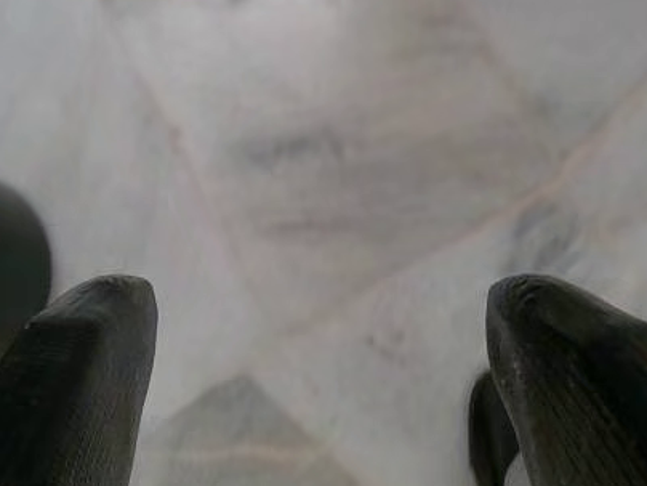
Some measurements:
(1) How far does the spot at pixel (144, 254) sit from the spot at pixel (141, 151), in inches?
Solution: 4.4 in
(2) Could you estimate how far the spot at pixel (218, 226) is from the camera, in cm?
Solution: 68.0 cm
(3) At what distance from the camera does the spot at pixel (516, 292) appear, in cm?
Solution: 9.3 cm
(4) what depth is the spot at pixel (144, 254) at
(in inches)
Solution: 27.2 in
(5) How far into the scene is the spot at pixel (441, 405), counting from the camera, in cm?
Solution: 63.6 cm
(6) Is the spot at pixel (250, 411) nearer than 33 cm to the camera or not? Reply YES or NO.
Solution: NO
